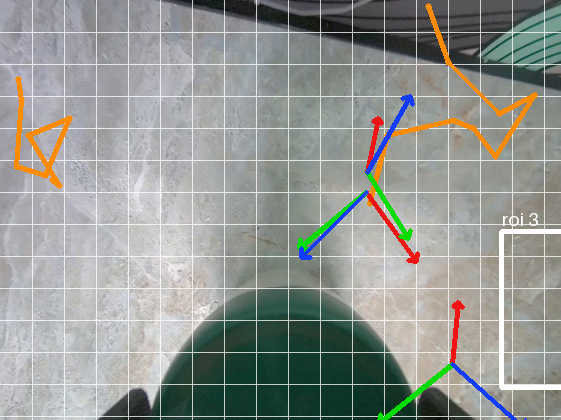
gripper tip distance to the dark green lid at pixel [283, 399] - 1.9 cm
